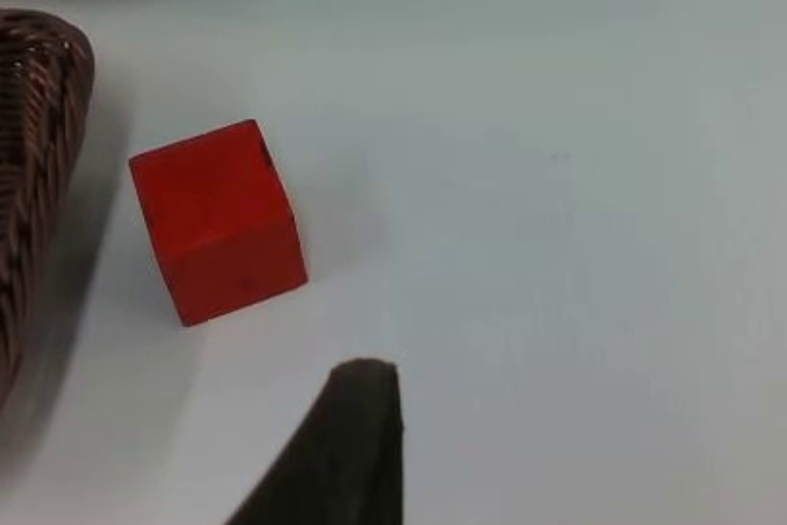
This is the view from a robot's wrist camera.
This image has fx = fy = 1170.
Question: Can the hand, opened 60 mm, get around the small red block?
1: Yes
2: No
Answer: 1

